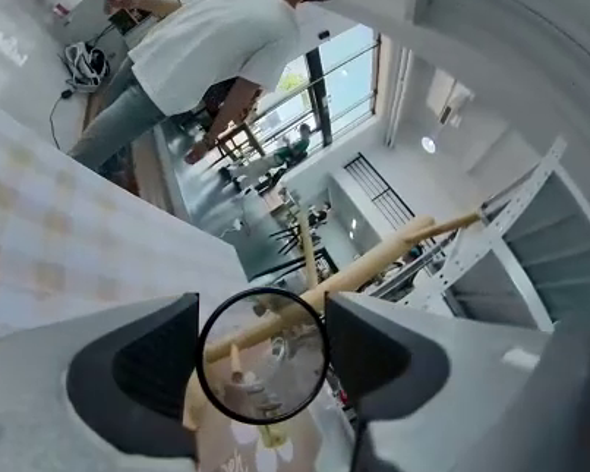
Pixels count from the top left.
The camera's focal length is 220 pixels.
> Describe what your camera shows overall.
The view is tilted and shows a bright indoor space with white walls and large windows. A person in a white shirt stands near the top left, with someone else seated farther back. Your dark gripper fingers are at the bottom, with a round, black-rimmed shape between them and a pale wooden pole or branch running across the view behind it.
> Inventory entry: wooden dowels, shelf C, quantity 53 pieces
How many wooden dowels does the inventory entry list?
53 pieces
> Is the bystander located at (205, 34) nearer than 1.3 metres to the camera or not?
Yes
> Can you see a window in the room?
Yes, there is a large window with dark frames.
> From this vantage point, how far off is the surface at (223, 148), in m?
3.49 metres
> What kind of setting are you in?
A bright indoor space, possibly a café
